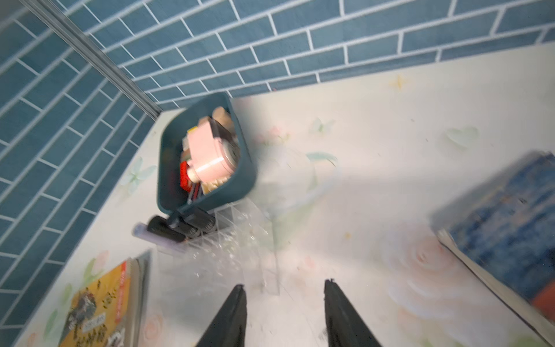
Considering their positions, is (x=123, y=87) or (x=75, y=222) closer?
(x=75, y=222)

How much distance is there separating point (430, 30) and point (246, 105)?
36.6cm

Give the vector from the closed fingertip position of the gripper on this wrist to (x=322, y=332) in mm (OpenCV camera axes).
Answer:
(46, 105, 118)

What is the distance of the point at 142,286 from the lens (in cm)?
32.1

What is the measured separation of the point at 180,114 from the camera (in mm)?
422

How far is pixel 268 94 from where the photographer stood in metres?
0.47

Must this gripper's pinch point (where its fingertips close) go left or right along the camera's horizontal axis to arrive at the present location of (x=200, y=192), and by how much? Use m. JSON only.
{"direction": "left", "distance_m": 0.139}

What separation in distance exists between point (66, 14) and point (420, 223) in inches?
32.13

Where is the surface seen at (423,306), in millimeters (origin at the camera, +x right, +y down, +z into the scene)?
(144, 118, 195)

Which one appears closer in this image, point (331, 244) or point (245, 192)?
point (331, 244)

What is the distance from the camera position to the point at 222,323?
0.219 ft

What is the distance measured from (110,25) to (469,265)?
764 millimetres

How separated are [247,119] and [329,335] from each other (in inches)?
16.64

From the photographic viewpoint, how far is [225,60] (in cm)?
45.4

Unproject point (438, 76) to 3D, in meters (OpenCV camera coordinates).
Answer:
(0.269, -0.164, 0.331)

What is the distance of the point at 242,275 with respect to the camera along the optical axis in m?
0.27

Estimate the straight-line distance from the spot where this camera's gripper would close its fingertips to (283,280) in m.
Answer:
0.17

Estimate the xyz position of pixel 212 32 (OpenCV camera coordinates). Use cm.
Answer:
(-14.4, -28.9, 41.0)

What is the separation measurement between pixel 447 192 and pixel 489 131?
4.12 inches

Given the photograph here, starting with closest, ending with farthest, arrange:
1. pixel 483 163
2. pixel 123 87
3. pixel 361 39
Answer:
pixel 483 163
pixel 361 39
pixel 123 87

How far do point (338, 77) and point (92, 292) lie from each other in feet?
1.99

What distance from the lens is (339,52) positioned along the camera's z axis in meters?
0.38

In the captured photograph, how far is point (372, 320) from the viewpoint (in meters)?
0.20

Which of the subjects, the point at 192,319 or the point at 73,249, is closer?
the point at 192,319

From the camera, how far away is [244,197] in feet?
1.11

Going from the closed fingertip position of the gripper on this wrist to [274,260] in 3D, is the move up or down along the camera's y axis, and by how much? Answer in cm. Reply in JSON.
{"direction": "down", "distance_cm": 5.3}

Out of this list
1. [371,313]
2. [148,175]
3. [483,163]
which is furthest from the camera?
[148,175]
